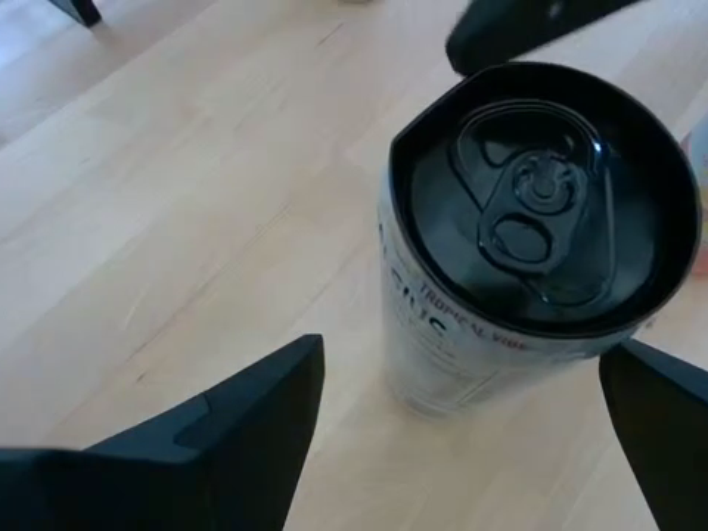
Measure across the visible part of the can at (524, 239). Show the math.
Real span ≈ 5.7 cm
Edge pixels: (461, 82), (574, 361)
Span in pixels = sqrt((574 - 461)^2 + (361 - 82)^2) = 301 px
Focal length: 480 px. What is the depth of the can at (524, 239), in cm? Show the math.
Depth = focal length * real span / span in pixels = 480 * 5.7 / 301 = 9.1 cm
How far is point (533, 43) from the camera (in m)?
0.098
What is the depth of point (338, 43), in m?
0.300
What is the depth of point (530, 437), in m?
0.217
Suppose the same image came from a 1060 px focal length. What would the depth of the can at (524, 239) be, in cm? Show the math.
Depth = focal length * real span / span in pixels = 1060 * 5.7 / 301 = 20.1 cm
